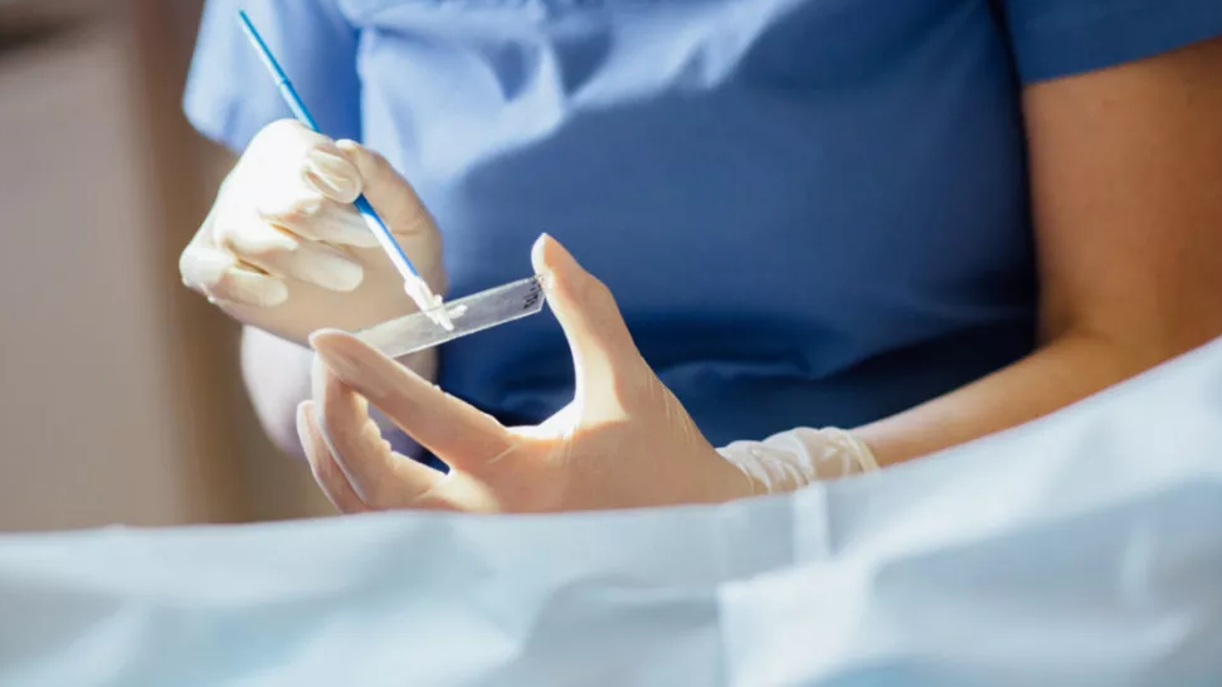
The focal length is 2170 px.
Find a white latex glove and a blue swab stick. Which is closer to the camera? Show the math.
White latex glove: at (516, 459), depth: about 75.5 cm
Blue swab stick: at (360, 203), depth: about 85.8 cm
Comparison: 75.5 < 85.8
Closer to the camera: white latex glove
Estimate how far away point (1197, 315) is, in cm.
91.8
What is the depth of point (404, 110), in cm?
98.3
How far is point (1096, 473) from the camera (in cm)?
59.0
